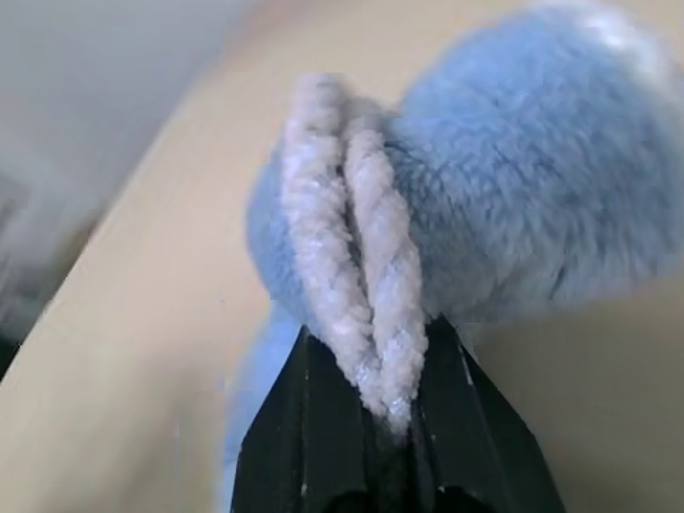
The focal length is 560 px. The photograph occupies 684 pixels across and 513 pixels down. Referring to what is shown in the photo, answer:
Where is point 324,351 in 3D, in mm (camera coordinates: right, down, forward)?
(-2, 12, 68)

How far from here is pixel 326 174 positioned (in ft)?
0.235

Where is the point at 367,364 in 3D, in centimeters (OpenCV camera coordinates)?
(0.3, 1.3, 6.6)

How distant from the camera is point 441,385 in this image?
2.54 inches

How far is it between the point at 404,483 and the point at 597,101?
0.054 m

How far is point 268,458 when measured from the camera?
60 mm

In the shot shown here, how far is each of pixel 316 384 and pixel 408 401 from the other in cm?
1.1

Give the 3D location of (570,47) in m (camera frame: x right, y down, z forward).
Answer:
(0.031, -0.028, 0.078)

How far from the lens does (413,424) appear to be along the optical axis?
0.207ft

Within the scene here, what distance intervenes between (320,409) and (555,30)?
6.1 centimetres

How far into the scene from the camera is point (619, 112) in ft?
0.245

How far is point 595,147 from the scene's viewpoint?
74 mm

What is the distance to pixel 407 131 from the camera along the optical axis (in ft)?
0.262

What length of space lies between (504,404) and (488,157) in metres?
0.032

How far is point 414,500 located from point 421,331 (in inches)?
0.74

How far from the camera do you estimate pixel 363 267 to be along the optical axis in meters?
0.069

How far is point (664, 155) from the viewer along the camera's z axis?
0.075 meters

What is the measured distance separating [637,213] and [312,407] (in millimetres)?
50
